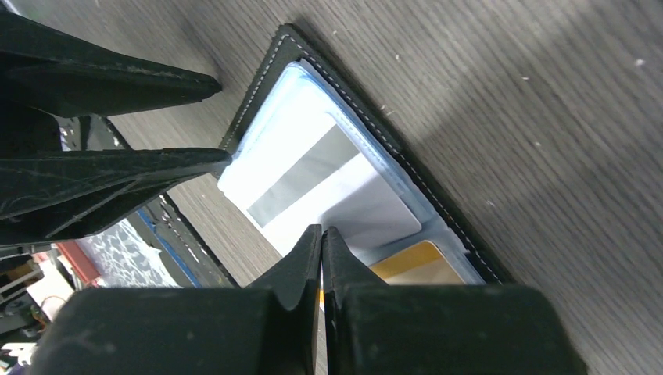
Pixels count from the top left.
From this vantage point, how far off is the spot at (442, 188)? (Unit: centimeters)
Approximately 11.3 centimeters.
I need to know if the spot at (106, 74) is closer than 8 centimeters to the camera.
No.
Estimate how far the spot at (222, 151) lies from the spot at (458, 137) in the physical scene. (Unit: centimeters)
Estimated: 10.2 centimeters.
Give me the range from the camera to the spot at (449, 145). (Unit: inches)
Roughly 4.1 inches.
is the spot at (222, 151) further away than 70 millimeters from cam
Yes.
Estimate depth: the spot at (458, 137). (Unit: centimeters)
I'd estimate 10.2 centimeters.
